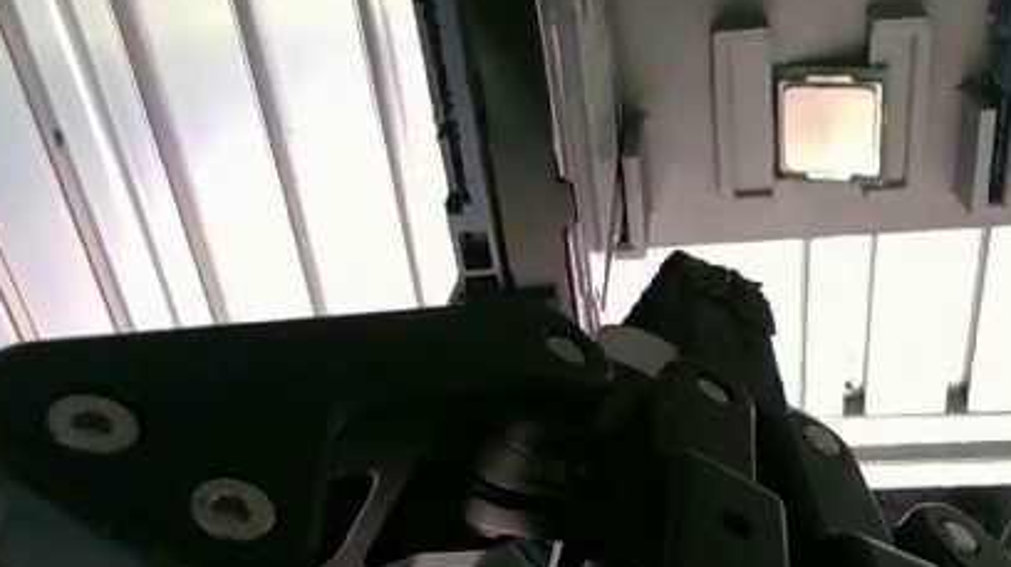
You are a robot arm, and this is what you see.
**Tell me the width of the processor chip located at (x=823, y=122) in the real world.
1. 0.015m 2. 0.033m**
2

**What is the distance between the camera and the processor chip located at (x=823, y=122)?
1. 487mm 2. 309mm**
2

